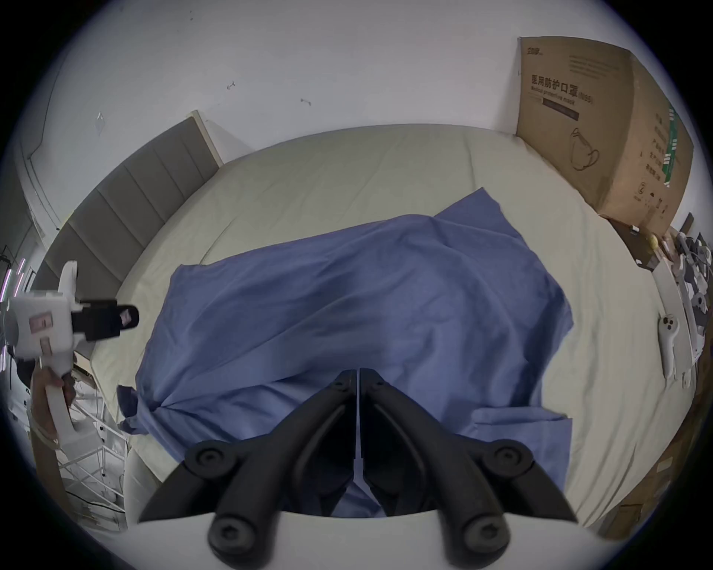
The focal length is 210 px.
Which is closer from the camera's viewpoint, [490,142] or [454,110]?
[490,142]

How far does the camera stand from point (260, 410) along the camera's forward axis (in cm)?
17.6

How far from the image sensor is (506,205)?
0.305m

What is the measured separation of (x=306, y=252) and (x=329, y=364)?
0.168 metres

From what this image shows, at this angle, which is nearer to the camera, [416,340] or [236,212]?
[416,340]

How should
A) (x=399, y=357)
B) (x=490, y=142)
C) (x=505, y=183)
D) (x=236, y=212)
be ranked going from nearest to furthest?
(x=399, y=357) < (x=505, y=183) < (x=236, y=212) < (x=490, y=142)

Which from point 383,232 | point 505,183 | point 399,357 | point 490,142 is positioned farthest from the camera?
point 490,142

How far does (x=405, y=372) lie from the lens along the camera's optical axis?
0.608 ft

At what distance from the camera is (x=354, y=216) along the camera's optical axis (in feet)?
1.116

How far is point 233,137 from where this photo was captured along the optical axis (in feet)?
2.585

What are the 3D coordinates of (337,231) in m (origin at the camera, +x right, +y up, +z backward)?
(-0.030, 0.084, -0.320)

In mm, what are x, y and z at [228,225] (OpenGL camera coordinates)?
(-296, 140, -420)

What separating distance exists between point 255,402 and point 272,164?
722mm

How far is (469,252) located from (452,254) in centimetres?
3.4

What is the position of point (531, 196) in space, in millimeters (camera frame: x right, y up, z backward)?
(367, 185, -315)

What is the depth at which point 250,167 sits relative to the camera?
2.171 feet

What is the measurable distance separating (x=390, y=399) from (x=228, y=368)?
0.692 ft

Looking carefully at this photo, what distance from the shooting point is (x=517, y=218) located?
282 mm

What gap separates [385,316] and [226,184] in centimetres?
75.4

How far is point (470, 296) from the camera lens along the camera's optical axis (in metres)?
0.214

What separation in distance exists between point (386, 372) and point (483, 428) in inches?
4.34

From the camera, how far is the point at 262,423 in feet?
0.551

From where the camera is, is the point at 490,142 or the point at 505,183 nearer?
the point at 505,183
